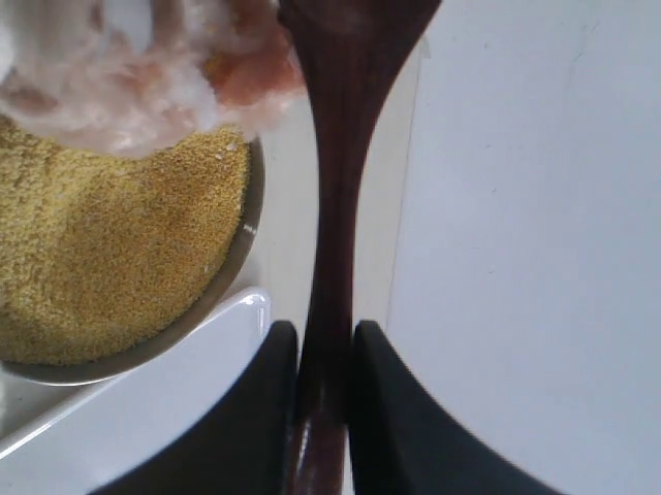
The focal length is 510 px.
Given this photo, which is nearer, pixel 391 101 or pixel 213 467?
pixel 213 467

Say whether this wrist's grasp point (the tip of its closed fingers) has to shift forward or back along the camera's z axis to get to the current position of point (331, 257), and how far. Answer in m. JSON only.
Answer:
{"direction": "back", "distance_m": 0.018}

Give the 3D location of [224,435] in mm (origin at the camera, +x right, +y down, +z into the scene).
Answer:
(-15, 29, 71)

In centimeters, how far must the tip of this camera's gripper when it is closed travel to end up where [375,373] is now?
3.0

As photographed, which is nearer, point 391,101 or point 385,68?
point 385,68

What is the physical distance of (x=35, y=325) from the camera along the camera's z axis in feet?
0.68

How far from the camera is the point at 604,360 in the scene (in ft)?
1.72

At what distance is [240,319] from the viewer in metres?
0.43

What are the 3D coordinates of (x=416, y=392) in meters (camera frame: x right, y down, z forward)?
(0.015, 0.028, 0.086)

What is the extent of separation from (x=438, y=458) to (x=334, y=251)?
0.04m

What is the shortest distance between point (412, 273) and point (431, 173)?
5.85 inches

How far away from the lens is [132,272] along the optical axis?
24.5cm

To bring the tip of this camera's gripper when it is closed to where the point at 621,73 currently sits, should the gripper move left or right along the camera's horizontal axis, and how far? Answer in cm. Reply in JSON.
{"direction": "right", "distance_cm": 23.0}

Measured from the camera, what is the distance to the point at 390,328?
739mm

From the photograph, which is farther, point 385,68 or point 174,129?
point 174,129

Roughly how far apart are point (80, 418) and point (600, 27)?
0.47 meters

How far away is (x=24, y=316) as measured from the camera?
7.90 inches

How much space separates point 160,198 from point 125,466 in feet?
0.79

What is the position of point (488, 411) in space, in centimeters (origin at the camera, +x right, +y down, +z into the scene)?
(20.7, 24.4, 67.2)

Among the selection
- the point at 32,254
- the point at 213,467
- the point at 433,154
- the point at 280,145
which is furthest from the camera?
the point at 433,154

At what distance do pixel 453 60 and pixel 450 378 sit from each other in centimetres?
42.0

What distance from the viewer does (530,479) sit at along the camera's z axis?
6.3 cm

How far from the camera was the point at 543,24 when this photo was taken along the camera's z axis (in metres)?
0.43

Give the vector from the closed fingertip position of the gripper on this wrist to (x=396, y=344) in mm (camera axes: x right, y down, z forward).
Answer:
(98, 142, 626)

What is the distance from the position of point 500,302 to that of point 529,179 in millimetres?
158

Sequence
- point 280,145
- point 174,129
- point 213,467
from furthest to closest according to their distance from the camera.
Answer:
point 280,145, point 174,129, point 213,467

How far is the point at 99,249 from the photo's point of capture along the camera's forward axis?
231 millimetres
